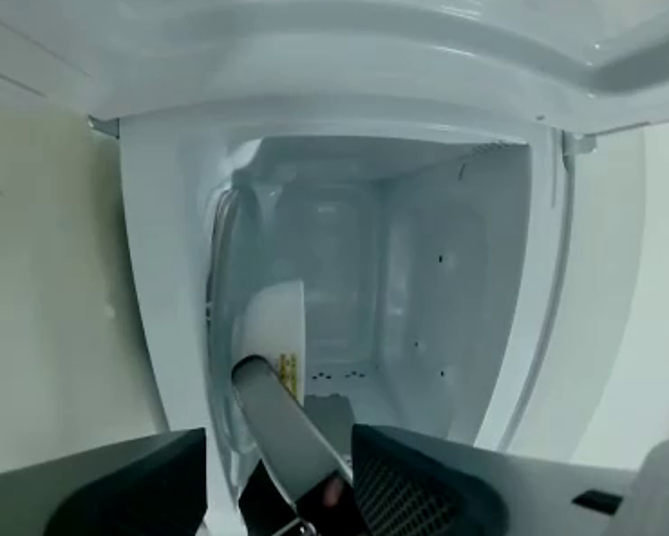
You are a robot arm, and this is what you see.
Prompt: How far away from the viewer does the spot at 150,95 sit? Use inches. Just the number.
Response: 3.0

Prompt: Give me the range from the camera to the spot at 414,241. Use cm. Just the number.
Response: 30.3

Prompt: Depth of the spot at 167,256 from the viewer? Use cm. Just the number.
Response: 11.5

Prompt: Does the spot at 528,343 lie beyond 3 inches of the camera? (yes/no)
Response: Yes

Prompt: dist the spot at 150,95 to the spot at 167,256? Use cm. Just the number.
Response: 7.1

